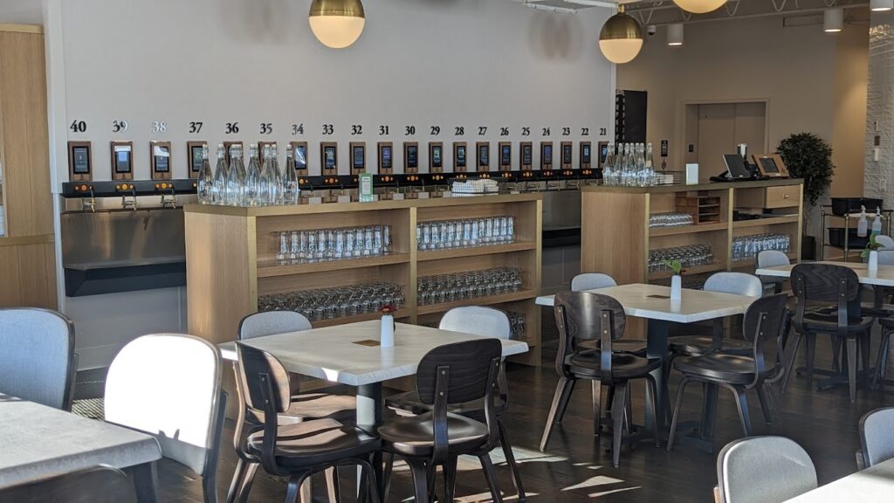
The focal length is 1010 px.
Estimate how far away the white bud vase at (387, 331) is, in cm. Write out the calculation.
Edges: (387, 314), (387, 348)
Actual span ≈ 14.5 cm
Span in pixels = 348 - 314 = 34 px
Distance = focal length · actual span / span in pixels = 1010 · 14.5 / 34 = 430.7 cm
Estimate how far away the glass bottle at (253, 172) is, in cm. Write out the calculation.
Edges: (253, 144), (251, 206)
Actual span ≈ 37.2 cm
Span in pixels = √((253 - 251)² + (206 - 144)²) = 62 px
Distance = focal length · actual span / span in pixels = 1010 · 37.2 / 62 = 606.0 cm
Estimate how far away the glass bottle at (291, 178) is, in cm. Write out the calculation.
Edges: (290, 145), (291, 204)
Actual span ≈ 36.4 cm
Span in pixels = √((291 - 290)² + (204 - 145)²) = 59 px
Distance = focal length · actual span / span in pixels = 1010 · 36.4 / 59 = 623.1 cm
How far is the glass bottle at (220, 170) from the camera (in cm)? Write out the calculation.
Edges: (221, 144), (220, 205)
Actual span ≈ 36.9 cm
Span in pixels = √((221 - 220)² + (205 - 144)²) = 61 px
Distance = focal length · actual span / span in pixels = 1010 · 36.9 / 61 = 611.0 cm
